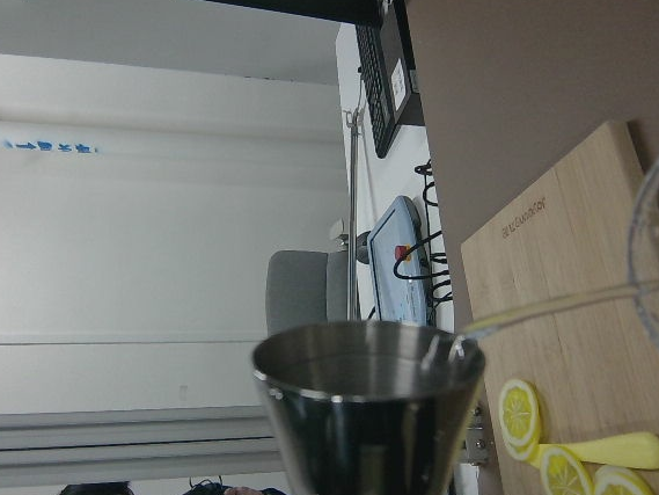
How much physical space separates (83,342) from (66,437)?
6.668 feet

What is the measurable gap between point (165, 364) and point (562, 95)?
2216mm

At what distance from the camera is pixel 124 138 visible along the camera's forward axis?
2397mm

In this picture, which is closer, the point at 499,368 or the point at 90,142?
the point at 499,368

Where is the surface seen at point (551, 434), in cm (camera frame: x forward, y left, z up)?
(44.1, -18.0, -15.1)

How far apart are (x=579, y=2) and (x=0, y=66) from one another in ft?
7.499

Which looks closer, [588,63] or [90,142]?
[588,63]

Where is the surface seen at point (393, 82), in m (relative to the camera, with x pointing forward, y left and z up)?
(0.981, -0.116, 0.299)

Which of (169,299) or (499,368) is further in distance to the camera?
(169,299)

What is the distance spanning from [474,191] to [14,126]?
2275 mm

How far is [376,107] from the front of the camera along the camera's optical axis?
1188mm

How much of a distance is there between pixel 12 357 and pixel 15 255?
0.454 m

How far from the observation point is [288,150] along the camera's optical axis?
8.605 ft

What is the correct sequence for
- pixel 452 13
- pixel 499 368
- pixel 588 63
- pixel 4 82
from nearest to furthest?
pixel 588 63 < pixel 499 368 < pixel 452 13 < pixel 4 82

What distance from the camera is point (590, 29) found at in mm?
433

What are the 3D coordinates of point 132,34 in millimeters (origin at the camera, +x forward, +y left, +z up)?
(2198, 811, 878)

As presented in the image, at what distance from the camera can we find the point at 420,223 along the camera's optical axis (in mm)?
993

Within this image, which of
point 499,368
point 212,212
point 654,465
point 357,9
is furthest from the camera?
point 212,212

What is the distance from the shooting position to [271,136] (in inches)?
100.94

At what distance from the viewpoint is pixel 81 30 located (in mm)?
2149

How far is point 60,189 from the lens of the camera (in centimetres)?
251.6

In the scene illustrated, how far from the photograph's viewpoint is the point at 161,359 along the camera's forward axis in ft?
7.785

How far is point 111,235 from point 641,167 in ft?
8.077
